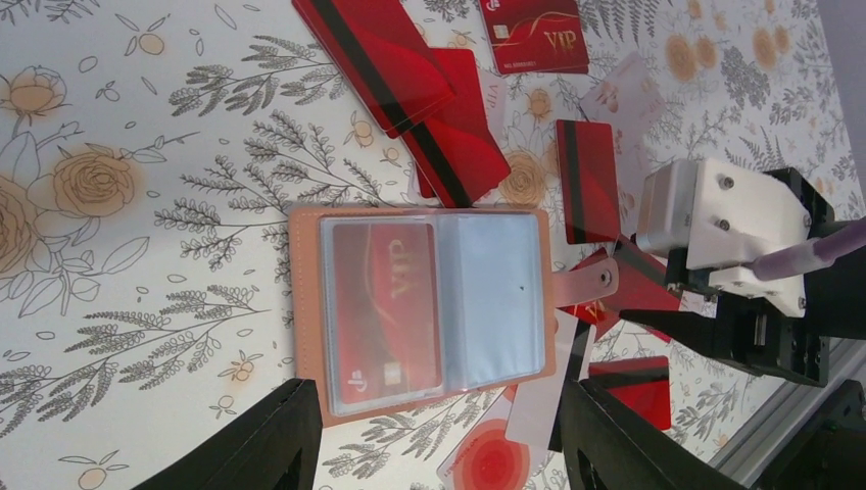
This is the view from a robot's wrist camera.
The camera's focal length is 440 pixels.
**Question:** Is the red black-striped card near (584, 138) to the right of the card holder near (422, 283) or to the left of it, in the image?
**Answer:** right

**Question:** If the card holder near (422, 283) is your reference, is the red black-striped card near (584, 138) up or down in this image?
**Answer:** up

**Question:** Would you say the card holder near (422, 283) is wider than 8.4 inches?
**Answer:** nope

